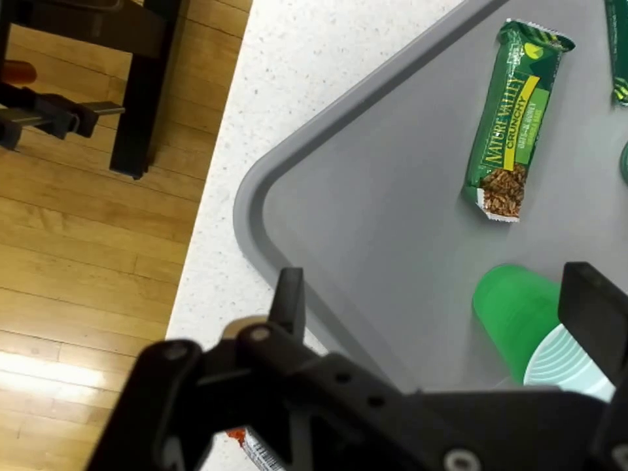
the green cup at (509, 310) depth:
13.0 inches
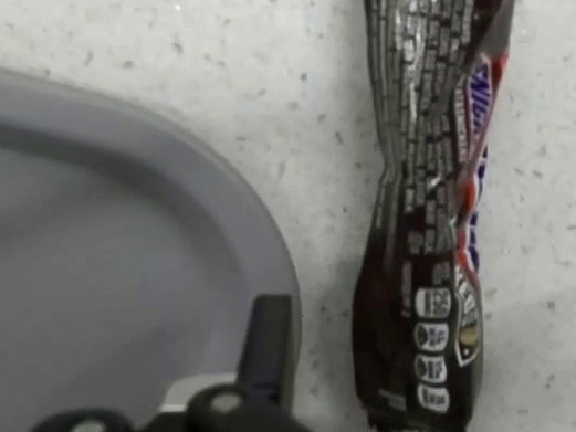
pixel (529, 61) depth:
7.7 inches
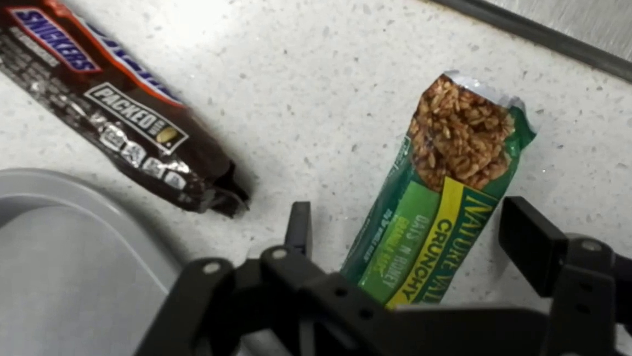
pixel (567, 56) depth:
6.1 inches
